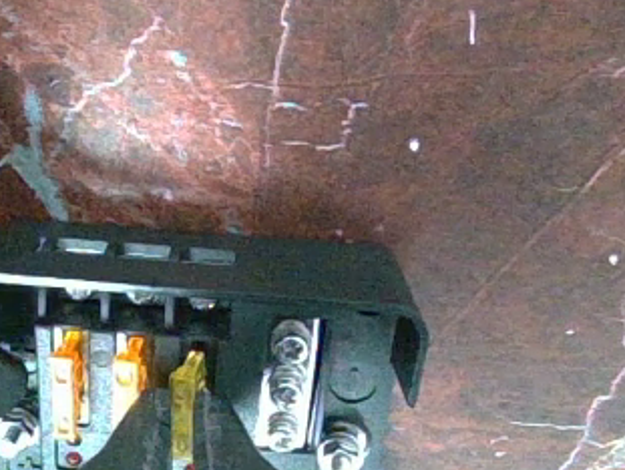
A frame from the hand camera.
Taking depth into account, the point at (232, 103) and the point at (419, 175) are 1.6 inches apart.
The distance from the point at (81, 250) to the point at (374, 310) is 2.2 inches.
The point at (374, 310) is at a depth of 5.5 inches.
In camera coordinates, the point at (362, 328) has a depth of 5.8 inches.
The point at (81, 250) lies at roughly 5.9 inches from the camera.
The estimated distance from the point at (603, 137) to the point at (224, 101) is 2.9 inches.
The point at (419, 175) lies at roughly 6.5 inches from the camera.
